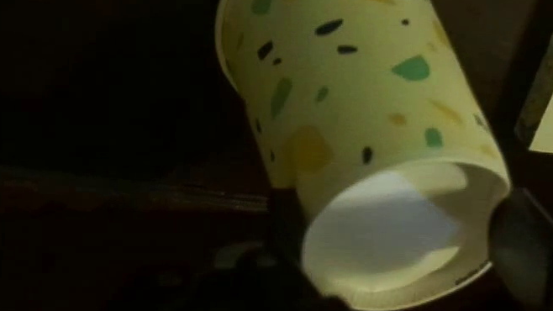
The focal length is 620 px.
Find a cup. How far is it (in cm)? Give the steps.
Location: (334, 50)
Edges: (260, 151), (461, 70)
Size in the image = √((461 - 260)² + (151 - 70)²) = 217 px
Physical size ≈ 6.2 cm
Distance from the camera = focal length × physical size / size in the image = 620 × 6.2 / 217 = 17.7 cm
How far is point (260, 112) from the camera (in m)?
0.187
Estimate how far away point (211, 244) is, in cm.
29.5
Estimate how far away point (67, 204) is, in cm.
29.2
